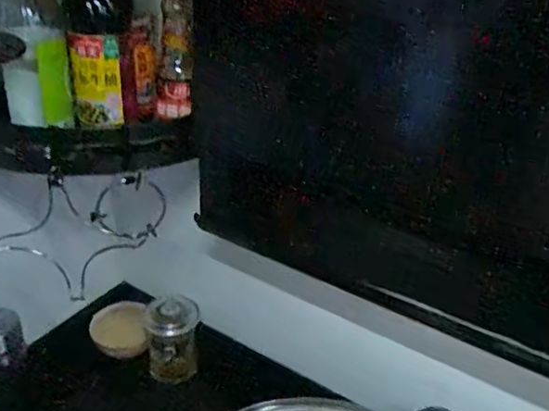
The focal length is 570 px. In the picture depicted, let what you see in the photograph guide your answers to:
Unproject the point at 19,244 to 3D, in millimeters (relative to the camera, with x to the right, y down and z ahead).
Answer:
(-319, 49, 716)

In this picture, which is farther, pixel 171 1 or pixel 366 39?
pixel 366 39

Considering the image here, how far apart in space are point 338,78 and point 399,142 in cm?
11.7

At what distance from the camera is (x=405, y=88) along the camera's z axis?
721 mm

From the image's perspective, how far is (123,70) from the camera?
0.671m

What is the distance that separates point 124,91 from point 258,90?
0.546 feet

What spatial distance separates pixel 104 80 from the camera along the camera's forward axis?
25.62 inches

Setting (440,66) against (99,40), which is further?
(440,66)

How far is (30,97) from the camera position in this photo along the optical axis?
0.712 meters

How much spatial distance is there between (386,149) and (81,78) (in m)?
0.392

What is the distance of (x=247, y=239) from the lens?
0.797 meters

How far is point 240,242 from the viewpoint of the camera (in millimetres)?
802

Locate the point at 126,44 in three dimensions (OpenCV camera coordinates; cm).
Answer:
(-17.7, -19.3, 67.6)

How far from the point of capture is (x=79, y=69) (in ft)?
2.150

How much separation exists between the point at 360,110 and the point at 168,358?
0.494 meters

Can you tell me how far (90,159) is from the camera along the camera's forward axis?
68.8cm

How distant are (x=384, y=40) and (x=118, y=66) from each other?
32.6 cm

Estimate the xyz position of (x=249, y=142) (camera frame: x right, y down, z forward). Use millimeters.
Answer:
(-33, -85, 757)

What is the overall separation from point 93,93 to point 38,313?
0.459 metres

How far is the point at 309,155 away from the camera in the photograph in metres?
0.762
